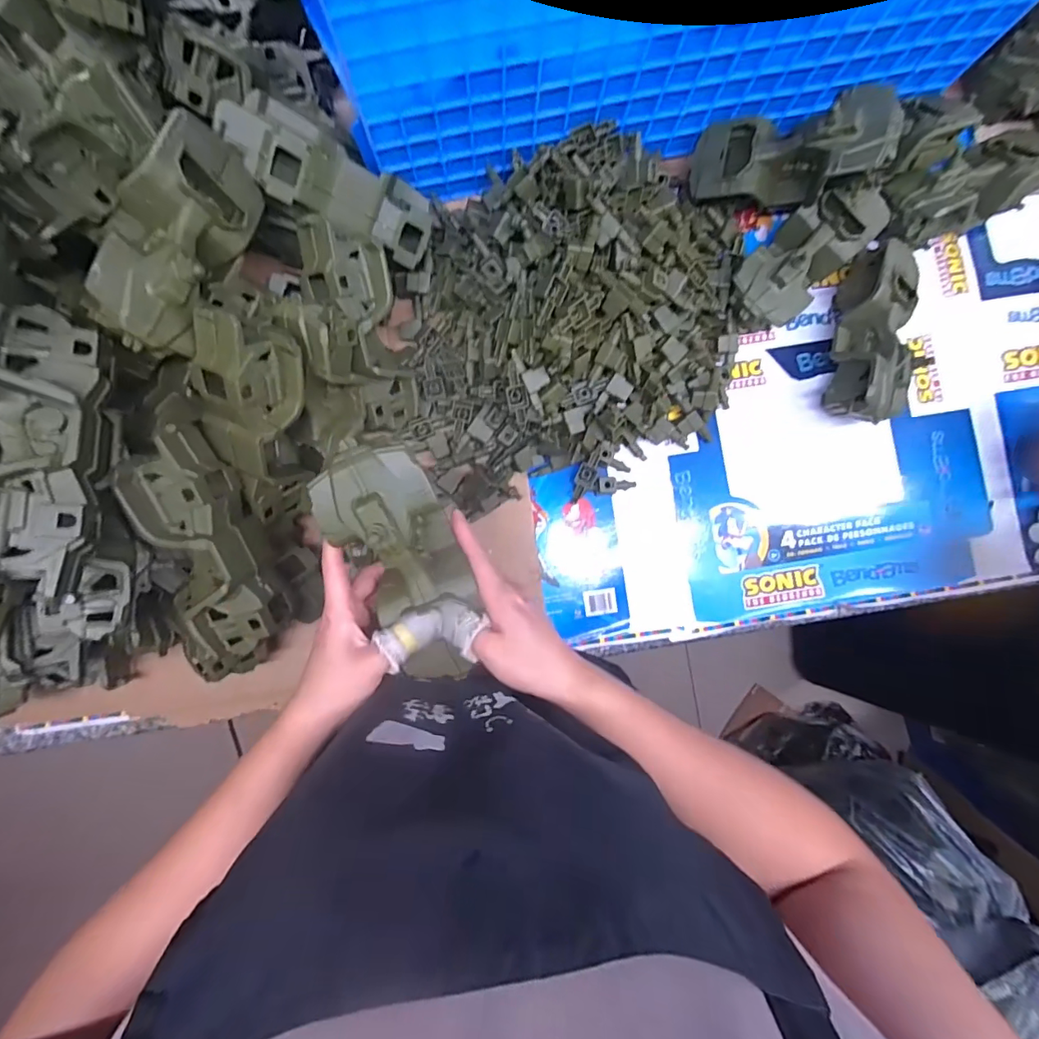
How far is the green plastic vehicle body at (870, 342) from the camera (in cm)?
51.0
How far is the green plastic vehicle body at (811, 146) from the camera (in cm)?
47.2
